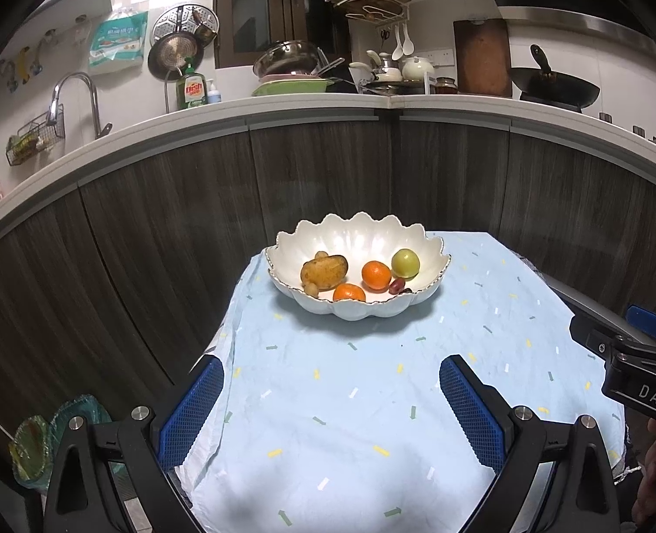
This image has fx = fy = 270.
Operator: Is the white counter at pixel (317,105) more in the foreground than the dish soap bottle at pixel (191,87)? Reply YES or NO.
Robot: YES
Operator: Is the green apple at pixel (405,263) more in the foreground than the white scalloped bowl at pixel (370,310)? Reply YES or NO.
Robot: NO
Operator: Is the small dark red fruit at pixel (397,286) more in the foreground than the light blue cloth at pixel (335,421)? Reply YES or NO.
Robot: NO
